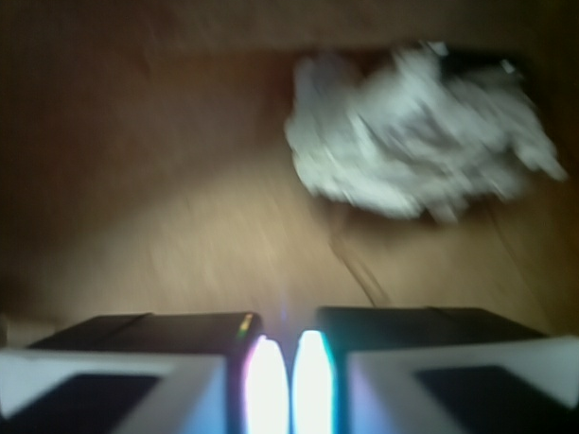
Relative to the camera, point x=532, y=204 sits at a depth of 12 cm.
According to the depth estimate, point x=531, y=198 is 12 cm from the camera.
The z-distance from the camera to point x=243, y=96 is 13 cm.
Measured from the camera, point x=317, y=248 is 11 cm away.
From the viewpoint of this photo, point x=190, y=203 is 11 cm away.
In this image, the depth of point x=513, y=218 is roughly 12 cm.
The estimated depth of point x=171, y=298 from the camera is 11 cm.
